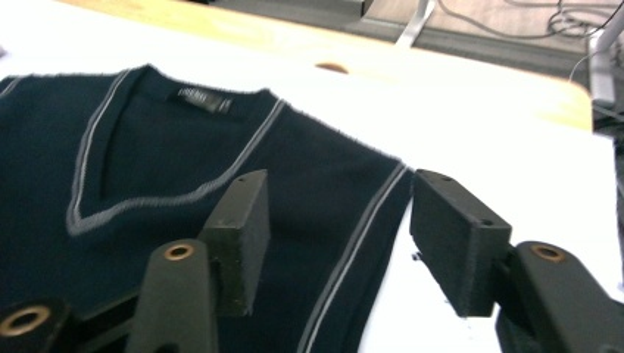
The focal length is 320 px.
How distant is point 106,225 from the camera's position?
214mm

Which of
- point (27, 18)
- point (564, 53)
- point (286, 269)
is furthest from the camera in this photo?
point (564, 53)

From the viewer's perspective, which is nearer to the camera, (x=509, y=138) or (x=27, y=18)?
(x=509, y=138)

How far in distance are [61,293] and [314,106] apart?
225mm

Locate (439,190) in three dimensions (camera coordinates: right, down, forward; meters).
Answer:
(0.036, 0.004, 0.088)

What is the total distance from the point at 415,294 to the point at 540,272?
13.9 cm

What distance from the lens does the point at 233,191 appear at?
9.1 cm

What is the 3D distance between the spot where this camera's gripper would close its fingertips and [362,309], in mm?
94

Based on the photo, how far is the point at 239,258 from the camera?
0.243 feet

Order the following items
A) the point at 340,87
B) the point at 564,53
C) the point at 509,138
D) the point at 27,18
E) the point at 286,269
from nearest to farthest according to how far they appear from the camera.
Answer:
the point at 286,269 → the point at 509,138 → the point at 340,87 → the point at 27,18 → the point at 564,53

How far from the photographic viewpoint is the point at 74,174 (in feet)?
0.807

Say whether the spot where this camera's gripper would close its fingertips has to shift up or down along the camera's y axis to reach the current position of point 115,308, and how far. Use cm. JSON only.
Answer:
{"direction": "down", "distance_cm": 1.9}

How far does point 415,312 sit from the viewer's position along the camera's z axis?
182 millimetres

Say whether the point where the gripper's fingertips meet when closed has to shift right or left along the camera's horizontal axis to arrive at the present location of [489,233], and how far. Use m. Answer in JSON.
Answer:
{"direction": "right", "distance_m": 0.031}

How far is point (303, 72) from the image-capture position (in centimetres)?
31.7

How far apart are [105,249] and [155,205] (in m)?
0.040

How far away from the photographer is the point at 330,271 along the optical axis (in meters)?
0.184

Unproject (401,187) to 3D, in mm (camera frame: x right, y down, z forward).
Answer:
(62, 7, 218)

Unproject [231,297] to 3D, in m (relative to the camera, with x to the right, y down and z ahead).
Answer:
(-0.019, 0.029, 0.076)

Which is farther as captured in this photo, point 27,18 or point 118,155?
point 27,18

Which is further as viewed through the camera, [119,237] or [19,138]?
[19,138]

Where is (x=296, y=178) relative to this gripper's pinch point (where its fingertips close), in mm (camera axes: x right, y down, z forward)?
(-19, -7, 108)

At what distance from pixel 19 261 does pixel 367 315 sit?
220 mm

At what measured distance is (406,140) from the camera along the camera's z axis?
0.847ft

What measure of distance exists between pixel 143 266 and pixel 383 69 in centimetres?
29.0

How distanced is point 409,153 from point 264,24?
0.916 ft

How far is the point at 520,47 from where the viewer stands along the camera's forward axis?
54.99 inches
